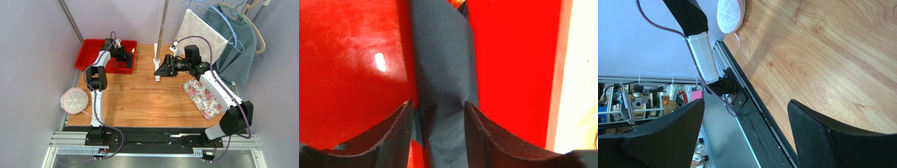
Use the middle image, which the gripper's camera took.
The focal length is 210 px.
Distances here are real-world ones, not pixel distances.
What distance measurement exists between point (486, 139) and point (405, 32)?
92mm

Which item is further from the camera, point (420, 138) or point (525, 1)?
point (420, 138)

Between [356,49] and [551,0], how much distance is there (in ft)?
0.381

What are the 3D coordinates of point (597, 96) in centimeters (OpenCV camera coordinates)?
(28.1, 2.4, 40.9)

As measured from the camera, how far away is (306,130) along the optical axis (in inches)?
4.63

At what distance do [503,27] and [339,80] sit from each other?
11.0 cm

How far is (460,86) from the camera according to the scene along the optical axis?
0.513ft

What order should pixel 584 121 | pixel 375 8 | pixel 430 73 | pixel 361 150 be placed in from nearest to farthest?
1. pixel 361 150
2. pixel 375 8
3. pixel 430 73
4. pixel 584 121

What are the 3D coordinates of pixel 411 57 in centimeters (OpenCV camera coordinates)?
(-2.6, -1.9, 14.9)

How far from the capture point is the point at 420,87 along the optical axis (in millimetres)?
152

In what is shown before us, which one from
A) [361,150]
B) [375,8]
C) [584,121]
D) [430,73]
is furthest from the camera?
[584,121]

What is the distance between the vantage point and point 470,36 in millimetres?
157

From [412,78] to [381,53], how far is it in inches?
1.19

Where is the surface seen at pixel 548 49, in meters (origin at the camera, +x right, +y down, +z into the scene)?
(0.058, -0.020, 0.124)

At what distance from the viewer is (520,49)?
13.7 cm

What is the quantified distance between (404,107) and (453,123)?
51mm

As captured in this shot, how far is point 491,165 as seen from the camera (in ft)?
0.232

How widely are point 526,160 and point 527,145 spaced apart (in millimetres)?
36

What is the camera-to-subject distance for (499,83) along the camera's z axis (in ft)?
0.506

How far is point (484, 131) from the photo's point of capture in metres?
0.092

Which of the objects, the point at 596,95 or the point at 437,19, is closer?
the point at 437,19

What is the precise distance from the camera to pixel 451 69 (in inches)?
5.88

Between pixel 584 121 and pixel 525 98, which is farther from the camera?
pixel 584 121
